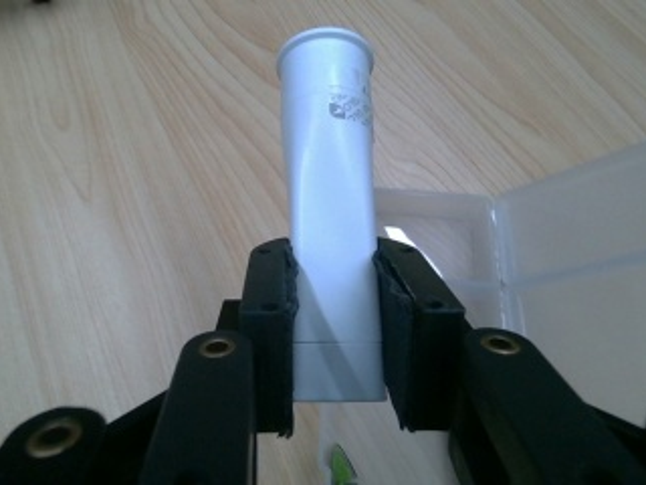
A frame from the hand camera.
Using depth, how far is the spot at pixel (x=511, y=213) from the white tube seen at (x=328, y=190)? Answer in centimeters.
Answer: 16.5 cm
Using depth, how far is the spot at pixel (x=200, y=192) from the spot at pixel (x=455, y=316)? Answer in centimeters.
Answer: 17.1 cm
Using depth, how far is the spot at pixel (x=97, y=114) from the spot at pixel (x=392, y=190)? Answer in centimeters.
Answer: 16.3 cm
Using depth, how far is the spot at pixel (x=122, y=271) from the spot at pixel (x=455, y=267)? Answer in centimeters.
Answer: 15.4 cm
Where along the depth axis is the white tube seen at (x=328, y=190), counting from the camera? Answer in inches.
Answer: 3.3 in
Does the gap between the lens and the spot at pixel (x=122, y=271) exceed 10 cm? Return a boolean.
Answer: true
